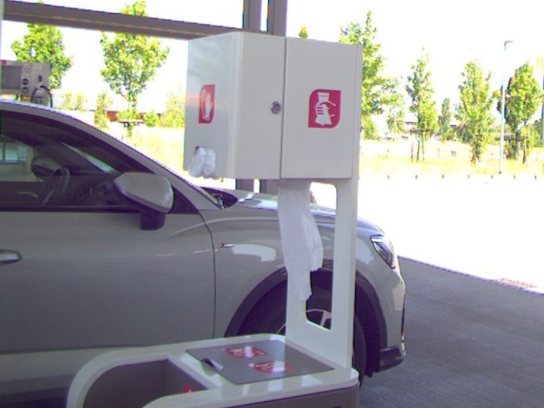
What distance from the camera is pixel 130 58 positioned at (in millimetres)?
23524

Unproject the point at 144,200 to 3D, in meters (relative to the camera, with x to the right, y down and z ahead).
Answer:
(-0.48, -0.02, 2.95)

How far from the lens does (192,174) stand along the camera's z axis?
2019mm

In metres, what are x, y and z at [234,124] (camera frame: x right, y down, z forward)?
(-0.09, -0.20, 1.91)

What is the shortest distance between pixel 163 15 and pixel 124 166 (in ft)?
19.5

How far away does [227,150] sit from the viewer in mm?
1800

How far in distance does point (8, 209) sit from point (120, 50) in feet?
69.9

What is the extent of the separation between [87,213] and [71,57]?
27043mm

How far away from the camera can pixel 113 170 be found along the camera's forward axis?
3.18m

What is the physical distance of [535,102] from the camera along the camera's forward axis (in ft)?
124

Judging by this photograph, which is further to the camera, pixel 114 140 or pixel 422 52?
pixel 422 52

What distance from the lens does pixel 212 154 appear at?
1937 mm

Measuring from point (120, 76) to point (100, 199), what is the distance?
22.2 metres

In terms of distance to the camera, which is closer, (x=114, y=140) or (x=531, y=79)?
(x=114, y=140)

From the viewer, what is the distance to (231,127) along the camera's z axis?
6.00 feet

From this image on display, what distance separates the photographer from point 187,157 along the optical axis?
2.03 m

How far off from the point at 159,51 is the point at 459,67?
47.7 ft

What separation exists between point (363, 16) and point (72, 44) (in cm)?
1222

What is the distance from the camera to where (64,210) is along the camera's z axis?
3.10 metres

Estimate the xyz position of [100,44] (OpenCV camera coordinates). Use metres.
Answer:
(-5.37, -4.89, 24.12)
